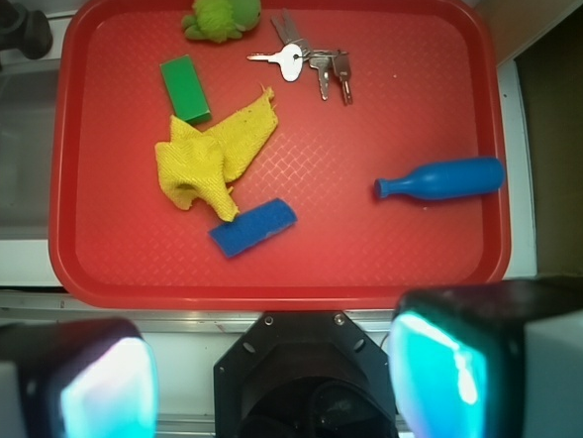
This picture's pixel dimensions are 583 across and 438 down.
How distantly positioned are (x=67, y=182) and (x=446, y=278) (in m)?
0.365

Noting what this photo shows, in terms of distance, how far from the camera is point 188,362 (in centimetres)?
29.2

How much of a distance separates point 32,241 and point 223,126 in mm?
218

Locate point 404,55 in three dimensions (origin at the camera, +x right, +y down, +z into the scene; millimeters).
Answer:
(115, -165, 329)

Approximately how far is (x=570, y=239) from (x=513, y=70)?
18.5cm

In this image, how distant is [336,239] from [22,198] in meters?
0.311

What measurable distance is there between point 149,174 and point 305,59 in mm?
187

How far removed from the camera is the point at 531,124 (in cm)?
32.9

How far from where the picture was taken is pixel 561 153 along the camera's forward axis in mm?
295

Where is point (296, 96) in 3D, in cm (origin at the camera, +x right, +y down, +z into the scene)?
(0.5, -11.9, 31.7)

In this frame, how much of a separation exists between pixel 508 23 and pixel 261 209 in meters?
0.290

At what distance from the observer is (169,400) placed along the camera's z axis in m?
0.287

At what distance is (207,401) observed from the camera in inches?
11.40

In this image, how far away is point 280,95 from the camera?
12.43 inches

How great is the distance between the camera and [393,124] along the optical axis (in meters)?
0.321

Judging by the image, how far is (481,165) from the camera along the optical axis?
297 millimetres

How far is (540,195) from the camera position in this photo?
321 mm

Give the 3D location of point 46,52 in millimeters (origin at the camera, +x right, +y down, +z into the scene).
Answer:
(-252, -173, 304)
